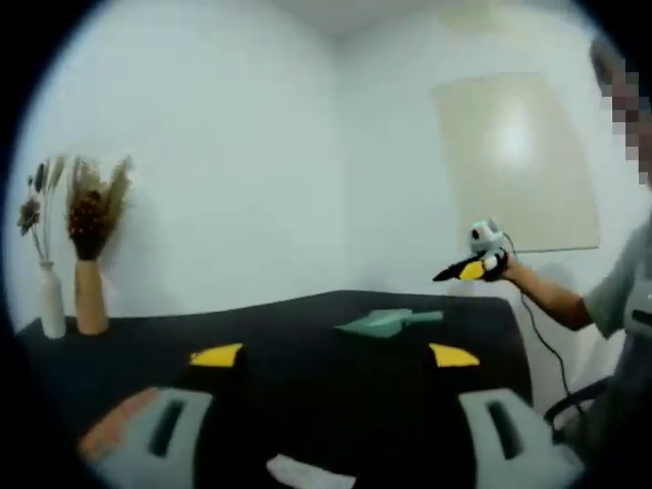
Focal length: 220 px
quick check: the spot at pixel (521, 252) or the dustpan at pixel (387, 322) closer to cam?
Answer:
the dustpan at pixel (387, 322)
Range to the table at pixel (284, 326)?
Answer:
424 mm
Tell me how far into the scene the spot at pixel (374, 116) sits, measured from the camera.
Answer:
858 mm
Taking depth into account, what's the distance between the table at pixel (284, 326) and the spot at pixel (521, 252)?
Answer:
765 mm
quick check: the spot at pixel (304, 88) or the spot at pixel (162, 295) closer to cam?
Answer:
the spot at pixel (162, 295)
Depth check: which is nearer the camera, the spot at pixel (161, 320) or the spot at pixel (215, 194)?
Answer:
the spot at pixel (161, 320)
